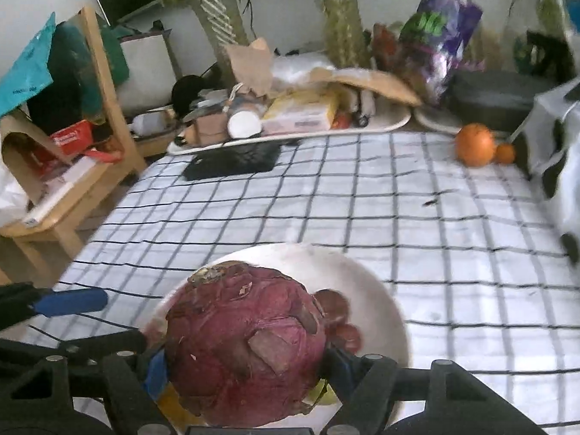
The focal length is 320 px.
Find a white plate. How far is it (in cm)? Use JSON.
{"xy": [393, 115], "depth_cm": 42.7}
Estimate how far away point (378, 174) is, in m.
0.35
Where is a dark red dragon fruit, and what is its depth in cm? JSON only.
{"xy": [245, 342], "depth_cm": 10.2}
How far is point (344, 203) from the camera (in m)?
0.33
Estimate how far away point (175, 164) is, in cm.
53.7
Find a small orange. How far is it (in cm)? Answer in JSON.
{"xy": [474, 142], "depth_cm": 28.7}
